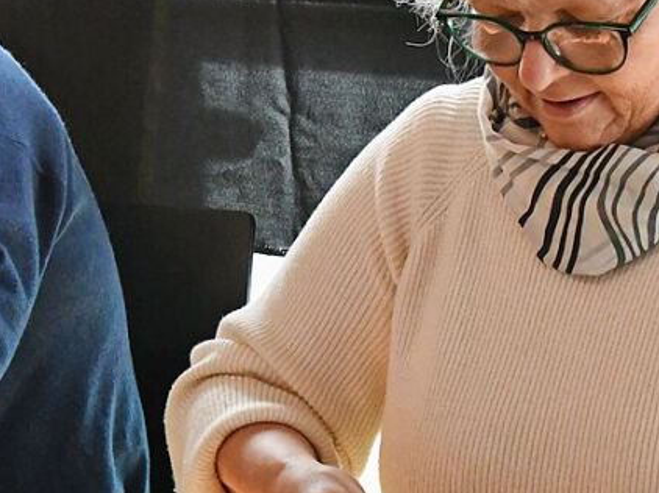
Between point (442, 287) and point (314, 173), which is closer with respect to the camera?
point (442, 287)

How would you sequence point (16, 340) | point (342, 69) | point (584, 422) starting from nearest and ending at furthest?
1. point (584, 422)
2. point (16, 340)
3. point (342, 69)

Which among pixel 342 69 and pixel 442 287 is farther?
pixel 342 69

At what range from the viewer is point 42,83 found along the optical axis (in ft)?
7.71

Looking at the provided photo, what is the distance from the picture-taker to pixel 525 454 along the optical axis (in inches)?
50.4

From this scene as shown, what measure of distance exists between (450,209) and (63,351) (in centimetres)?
49

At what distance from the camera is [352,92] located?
6.96ft

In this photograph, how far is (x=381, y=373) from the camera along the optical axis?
1459 mm

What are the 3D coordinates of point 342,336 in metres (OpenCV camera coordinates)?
(0.01, 0.09, 1.44)

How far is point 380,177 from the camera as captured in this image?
1442 mm

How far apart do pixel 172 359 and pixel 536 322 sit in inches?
23.0

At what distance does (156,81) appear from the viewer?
7.45 ft

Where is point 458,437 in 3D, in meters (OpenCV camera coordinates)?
(0.11, 0.17, 1.31)

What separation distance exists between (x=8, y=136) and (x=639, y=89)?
2.15ft

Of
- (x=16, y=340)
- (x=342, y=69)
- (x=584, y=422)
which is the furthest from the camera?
(x=342, y=69)

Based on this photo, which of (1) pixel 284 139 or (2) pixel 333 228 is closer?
(2) pixel 333 228

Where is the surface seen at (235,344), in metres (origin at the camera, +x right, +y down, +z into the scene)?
(-0.09, 0.10, 1.46)

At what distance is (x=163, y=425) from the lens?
1.76 m

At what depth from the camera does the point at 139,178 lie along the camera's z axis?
90.8 inches

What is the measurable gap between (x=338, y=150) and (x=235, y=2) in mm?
267

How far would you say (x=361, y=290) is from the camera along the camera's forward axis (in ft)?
4.71

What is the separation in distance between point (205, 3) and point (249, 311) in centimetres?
86

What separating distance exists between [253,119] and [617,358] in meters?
1.05
